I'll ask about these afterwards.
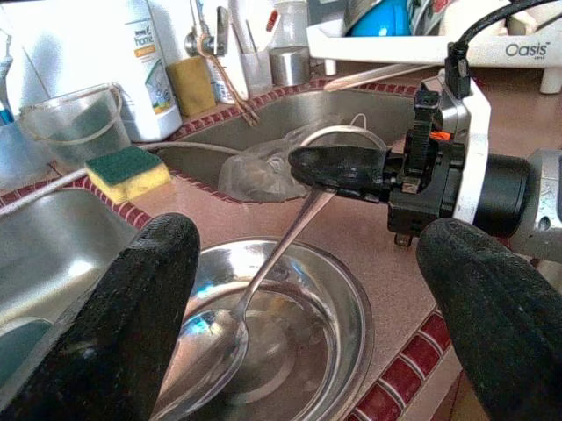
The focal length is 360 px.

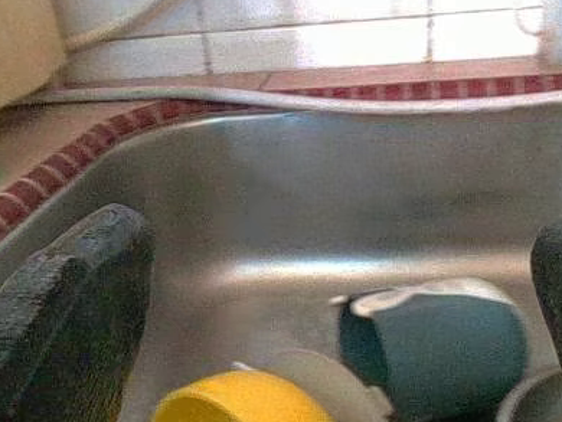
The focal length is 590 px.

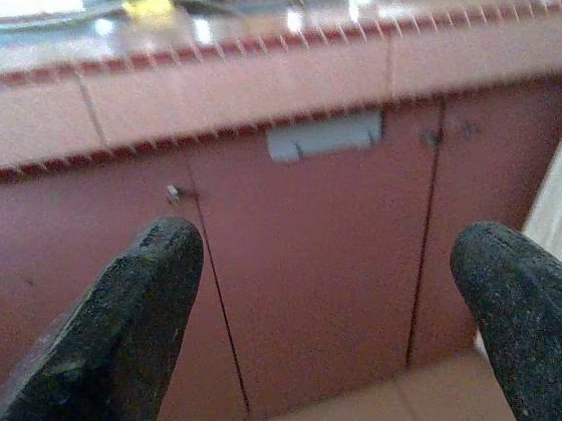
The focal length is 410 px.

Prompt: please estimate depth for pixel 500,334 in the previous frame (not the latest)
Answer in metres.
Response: 0.299 m

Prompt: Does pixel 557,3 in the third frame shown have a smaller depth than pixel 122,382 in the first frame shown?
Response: No

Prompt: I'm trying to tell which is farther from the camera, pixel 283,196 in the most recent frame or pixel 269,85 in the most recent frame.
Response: Pixel 283,196 in the most recent frame

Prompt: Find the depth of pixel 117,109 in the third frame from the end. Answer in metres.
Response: 0.477 m

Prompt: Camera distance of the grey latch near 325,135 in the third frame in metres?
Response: 0.479 m

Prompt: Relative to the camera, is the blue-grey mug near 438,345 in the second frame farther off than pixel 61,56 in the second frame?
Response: No

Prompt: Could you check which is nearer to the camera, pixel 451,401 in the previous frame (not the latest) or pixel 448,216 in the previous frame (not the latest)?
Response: Pixel 451,401 in the previous frame (not the latest)

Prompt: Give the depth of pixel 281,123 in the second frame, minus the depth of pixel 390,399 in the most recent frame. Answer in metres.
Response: -0.428 m

